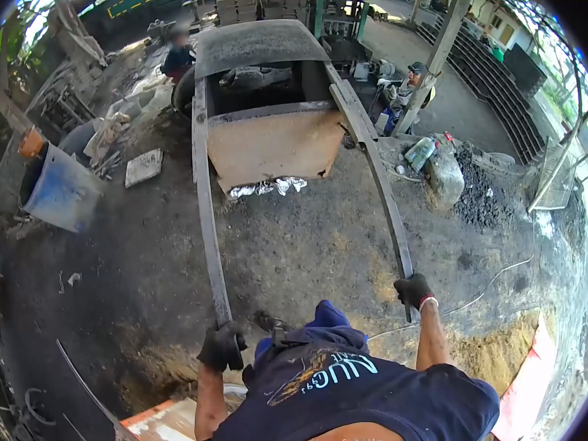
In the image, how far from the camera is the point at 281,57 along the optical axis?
800mm

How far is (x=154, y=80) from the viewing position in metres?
3.041

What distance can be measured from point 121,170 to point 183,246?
1.102 metres

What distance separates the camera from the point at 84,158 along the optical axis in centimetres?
200.4

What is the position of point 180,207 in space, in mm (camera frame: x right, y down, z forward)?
(-830, -107, 1512)

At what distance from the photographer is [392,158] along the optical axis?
5.383 feet

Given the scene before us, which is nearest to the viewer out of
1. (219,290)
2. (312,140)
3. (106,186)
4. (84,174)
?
(219,290)

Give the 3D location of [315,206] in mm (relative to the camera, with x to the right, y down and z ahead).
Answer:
(148, -94, 1560)

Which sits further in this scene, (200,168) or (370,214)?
(370,214)

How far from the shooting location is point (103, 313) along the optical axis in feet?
3.972

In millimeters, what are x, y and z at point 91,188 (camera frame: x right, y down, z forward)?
(-1781, -328, 1390)

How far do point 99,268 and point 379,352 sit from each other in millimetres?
2235

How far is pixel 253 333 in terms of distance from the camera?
126.6 cm

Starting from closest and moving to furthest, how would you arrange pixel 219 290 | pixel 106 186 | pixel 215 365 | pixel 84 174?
pixel 215 365, pixel 219 290, pixel 84 174, pixel 106 186

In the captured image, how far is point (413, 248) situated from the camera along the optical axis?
1.516m

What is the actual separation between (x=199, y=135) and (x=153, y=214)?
1125mm

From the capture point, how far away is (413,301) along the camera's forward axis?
0.548 m

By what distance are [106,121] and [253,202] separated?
7.041ft

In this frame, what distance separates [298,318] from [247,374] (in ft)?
2.799

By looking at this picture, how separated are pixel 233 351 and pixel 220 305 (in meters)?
0.124

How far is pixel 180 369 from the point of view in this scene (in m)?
1.149

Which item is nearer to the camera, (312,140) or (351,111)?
(351,111)

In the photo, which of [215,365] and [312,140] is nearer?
[215,365]
